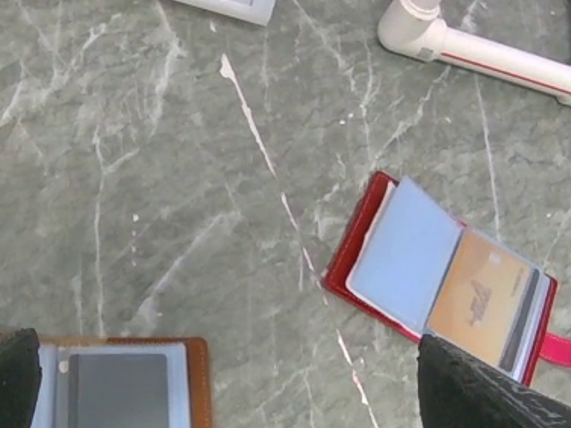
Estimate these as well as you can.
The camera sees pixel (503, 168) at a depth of 52cm.
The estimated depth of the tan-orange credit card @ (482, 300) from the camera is 45cm.
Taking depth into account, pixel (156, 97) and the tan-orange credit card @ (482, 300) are 26cm apart.
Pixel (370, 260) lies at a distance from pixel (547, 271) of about 16cm.
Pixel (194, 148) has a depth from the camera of 44cm.
